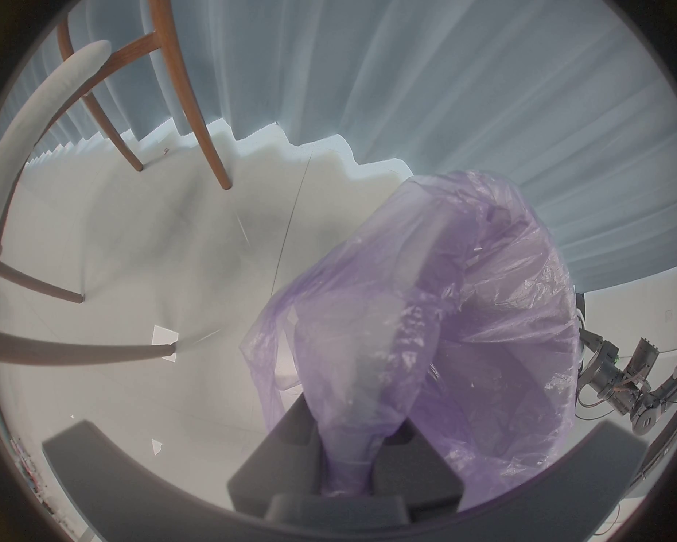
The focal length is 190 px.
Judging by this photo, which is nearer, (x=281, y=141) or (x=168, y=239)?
(x=168, y=239)

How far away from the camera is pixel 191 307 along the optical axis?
360mm

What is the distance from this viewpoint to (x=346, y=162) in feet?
1.795

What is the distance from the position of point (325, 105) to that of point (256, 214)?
326mm

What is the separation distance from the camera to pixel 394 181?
0.581 metres

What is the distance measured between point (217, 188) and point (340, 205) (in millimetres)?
339

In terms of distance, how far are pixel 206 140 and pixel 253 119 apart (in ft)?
0.710

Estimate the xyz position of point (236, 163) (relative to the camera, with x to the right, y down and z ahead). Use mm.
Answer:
(-292, -308, 457)

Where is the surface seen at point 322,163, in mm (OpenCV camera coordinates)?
(-50, -321, 524)

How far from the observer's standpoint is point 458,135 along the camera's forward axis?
1.207ft

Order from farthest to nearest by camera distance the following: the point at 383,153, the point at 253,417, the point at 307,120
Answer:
the point at 383,153, the point at 307,120, the point at 253,417

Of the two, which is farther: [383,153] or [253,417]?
[383,153]

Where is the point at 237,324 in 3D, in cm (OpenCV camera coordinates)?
(-22.3, 11.8, 38.0)

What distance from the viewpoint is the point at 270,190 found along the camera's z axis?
18.33 inches

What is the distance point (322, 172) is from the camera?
1.695 ft

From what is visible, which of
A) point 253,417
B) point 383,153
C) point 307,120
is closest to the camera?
point 253,417

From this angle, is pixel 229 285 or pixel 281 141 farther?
pixel 281 141

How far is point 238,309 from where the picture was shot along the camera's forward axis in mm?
388

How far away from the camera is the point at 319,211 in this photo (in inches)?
19.19

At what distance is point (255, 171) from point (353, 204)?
0.293 metres

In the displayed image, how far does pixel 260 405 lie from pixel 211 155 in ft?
1.820

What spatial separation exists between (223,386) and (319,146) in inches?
27.74

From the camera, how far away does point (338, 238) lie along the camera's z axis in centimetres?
48.4
